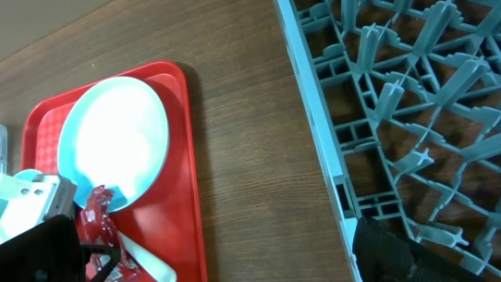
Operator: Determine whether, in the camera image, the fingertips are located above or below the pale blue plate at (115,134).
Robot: below
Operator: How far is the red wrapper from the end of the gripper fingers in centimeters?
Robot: 31.9
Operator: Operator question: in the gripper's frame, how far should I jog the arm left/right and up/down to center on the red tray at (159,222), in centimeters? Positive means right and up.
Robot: -6.7, -19.3
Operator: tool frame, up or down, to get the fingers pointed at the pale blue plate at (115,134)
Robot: down
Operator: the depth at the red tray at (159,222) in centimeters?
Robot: 36.5
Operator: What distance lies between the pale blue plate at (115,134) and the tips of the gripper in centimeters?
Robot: 35.7
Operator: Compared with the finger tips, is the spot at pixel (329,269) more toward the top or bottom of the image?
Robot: bottom
